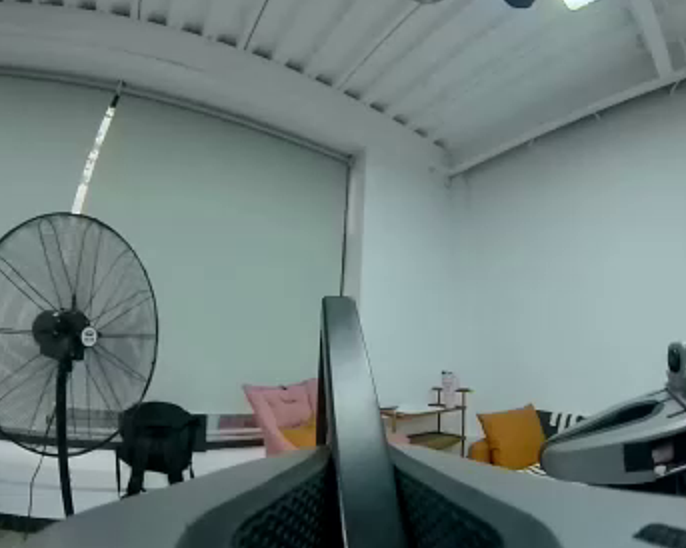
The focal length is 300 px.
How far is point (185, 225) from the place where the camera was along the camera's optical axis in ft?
5.682

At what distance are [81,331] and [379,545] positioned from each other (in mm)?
1197

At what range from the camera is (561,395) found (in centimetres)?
165.4

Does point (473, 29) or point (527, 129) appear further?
point (527, 129)

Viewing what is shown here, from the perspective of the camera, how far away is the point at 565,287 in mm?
1808

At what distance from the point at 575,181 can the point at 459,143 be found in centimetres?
114.7

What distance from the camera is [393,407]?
1.911m

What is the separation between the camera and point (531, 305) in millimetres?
1994

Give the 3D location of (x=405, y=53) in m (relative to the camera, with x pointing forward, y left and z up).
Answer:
(1.823, -0.407, 1.532)

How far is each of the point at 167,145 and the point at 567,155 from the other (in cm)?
283.6

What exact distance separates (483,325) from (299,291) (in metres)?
1.494

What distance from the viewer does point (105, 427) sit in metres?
1.247

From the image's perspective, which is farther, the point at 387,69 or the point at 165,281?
the point at 387,69

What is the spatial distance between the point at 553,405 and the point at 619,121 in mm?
2106

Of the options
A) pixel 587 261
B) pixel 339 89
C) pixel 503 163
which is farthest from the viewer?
pixel 503 163

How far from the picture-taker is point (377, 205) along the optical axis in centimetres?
227.9

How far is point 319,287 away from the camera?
2.121 metres

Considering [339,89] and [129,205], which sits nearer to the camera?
[129,205]

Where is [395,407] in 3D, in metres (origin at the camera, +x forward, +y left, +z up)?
(1.895, -0.346, -0.896)

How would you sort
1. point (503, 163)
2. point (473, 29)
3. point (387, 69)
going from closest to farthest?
point (473, 29)
point (387, 69)
point (503, 163)

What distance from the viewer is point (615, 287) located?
152.0cm

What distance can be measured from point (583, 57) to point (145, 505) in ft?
8.794

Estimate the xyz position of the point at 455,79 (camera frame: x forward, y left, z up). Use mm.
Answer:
(1965, -808, 1462)
